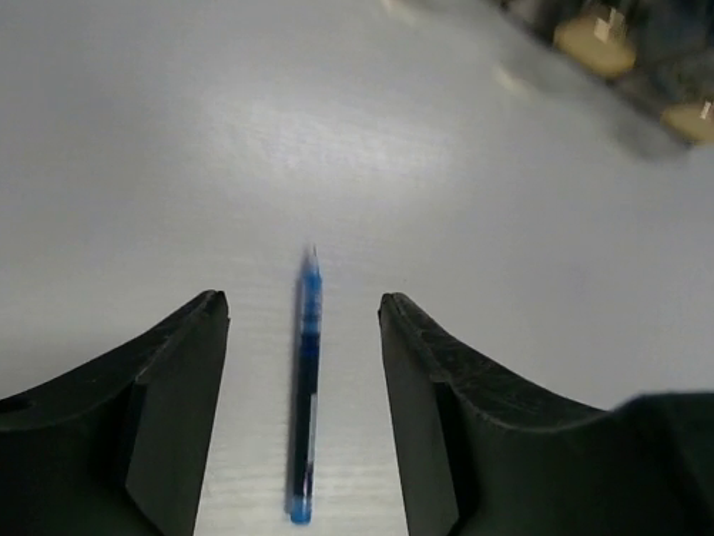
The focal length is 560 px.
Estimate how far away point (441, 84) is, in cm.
27.8
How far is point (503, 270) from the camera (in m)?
0.291
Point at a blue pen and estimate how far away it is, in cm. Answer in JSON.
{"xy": [309, 337], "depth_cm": 25.2}
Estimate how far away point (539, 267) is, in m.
0.300
